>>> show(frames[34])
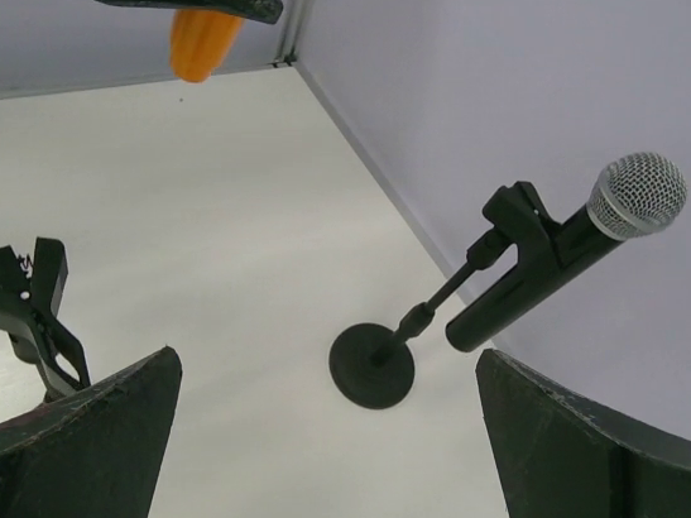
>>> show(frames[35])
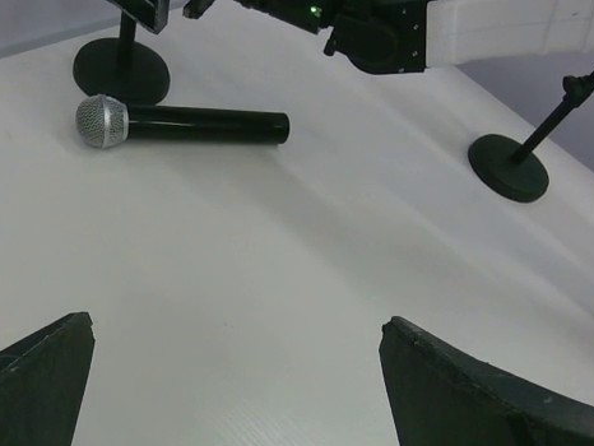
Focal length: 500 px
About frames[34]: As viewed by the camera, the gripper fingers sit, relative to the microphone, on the left.
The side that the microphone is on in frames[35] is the left.
